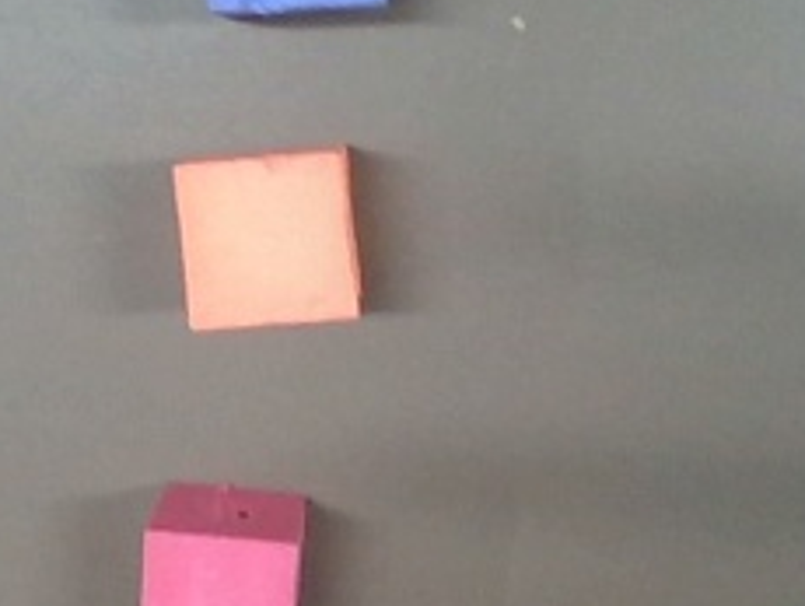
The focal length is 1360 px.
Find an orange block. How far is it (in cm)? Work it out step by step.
Pixel: (267, 222)
Edge pixels: (260, 154), (275, 325)
Span in pixels = sqrt((275 - 260)**2 + (325 - 154)**2) = 172 px
Actual span ~ 6.1 cm
Depth = focal length * actual span / span in pixels = 1360 * 6.1 / 172 = 48.2 cm
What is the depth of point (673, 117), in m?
0.521
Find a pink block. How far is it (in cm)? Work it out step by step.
Pixel: (218, 597)
Edge pixels: (145, 573), (294, 588)
Span in pixels = sqrt((294 - 145)**2 + (588 - 573)**2) = 150 px
Actual span ~ 5.9 cm
Depth = focal length * actual span / span in pixels = 1360 * 5.9 / 150 = 53.5 cm
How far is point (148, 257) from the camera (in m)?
0.549
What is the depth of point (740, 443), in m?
0.555
